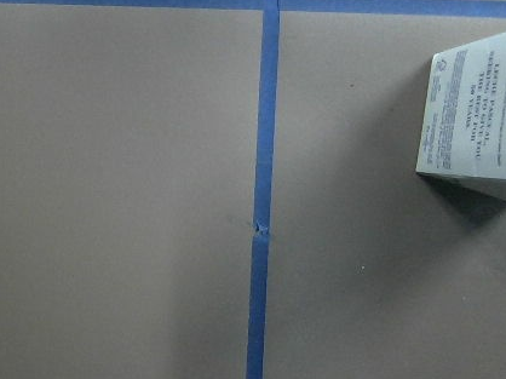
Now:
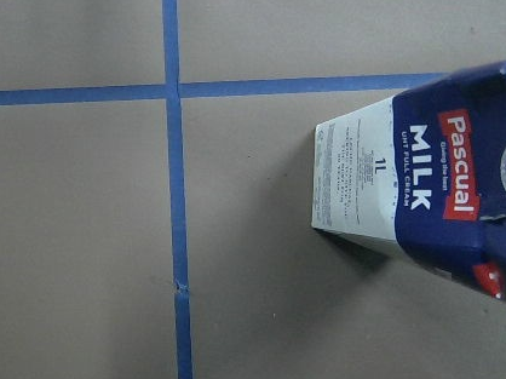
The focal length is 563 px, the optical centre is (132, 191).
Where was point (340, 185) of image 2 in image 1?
[472, 121]
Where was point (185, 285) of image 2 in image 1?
[266, 227]
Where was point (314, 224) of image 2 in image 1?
[419, 168]
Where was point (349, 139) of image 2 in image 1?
[493, 66]
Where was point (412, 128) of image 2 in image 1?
out of view
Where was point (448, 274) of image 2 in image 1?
out of view
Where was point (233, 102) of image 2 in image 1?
[340, 20]
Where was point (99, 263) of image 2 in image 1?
[171, 195]
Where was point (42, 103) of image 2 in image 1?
[120, 6]
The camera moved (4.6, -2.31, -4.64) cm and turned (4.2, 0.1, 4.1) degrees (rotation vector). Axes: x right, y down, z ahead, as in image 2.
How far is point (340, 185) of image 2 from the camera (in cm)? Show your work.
Same point in image 1: (472, 121)
Lens distortion: small
With the camera's turn undone = (472, 121) rotated by (-4.2, -0.1, -4.1) degrees = (464, 139)
Parallax in x = 464 - 340 = 124 px
Pixels from centre = 464 - 132 = 332 px
Depth = (focal length * move right - pixels from centre * move ahead) / parallax = (563 * 4.6 - 332 * (-4.64)) / 124 = (2589.8 - (-1540.48)) / 124 = 4130.28 / 124 = 33.3 cm
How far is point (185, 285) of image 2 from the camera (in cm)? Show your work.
Same point in image 1: (266, 227)
Lens distortion: small
With the camera's turn undone = (266, 227) rotated by (-4.2, -0.1, -4.1) degrees = (270, 259)
Parallax in x = 270 - 185 = 85 px
Pixels from centre = 270 - 132 = 138 px
Depth = (focal length * move right - pixels from centre * move ahead) / parallax = (563 * 4.6 - 138 * (-4.64)) / 85 = (2589.8 - (-640.32)) / 85 = 3230.12 / 85 = 38.0 cm
